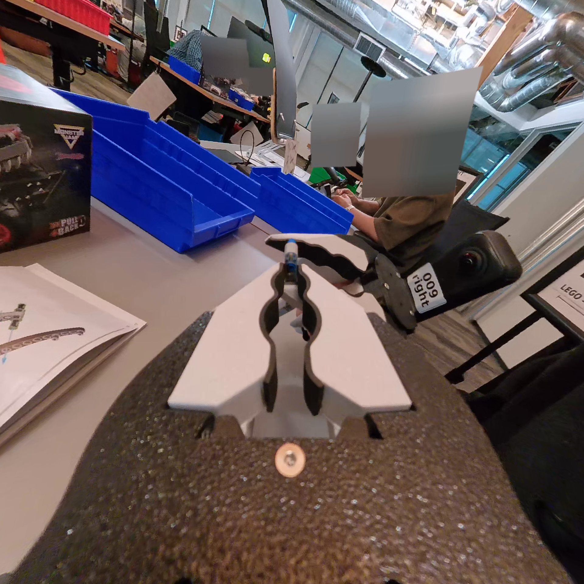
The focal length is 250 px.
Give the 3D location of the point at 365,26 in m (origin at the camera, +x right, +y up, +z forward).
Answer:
(1.356, 4.906, 4.524)

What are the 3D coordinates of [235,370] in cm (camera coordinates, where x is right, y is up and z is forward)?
(-1.7, -2.3, 7.3)

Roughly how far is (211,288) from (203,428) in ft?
1.030

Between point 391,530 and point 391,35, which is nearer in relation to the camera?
point 391,530

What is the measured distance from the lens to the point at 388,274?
0.229 meters

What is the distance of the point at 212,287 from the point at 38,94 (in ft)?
0.824

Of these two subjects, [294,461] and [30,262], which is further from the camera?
[30,262]

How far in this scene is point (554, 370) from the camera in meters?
0.235

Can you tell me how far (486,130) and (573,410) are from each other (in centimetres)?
661.2

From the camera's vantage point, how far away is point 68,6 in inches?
50.18

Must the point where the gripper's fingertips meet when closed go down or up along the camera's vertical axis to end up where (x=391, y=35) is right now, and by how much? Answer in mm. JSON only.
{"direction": "up", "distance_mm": 4593}

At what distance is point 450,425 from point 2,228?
0.374 metres

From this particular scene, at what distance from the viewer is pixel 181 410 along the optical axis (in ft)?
0.207

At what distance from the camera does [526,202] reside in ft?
10.009

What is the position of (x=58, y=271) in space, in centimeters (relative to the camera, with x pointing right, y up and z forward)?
(-25.1, 2.2, 26.3)

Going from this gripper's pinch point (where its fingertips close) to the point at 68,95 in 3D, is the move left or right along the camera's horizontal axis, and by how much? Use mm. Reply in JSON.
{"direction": "left", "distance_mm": 337}

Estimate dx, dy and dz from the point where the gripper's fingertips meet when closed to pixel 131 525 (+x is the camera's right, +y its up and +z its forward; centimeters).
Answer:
(-2.7, -5.4, -11.1)

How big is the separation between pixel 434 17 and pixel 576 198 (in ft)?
11.550

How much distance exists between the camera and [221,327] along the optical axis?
8.9 cm

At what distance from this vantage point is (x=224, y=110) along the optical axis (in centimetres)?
297.6

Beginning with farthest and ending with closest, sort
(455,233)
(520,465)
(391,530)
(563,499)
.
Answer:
(455,233) → (520,465) → (563,499) → (391,530)

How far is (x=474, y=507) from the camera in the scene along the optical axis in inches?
1.73

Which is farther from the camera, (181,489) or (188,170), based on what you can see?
(188,170)

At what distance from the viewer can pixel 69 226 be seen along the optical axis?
0.296m

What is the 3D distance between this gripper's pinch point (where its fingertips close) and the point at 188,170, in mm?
486

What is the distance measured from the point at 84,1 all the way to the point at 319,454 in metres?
2.313

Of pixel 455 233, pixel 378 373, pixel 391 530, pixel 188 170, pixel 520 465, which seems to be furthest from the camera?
pixel 455 233
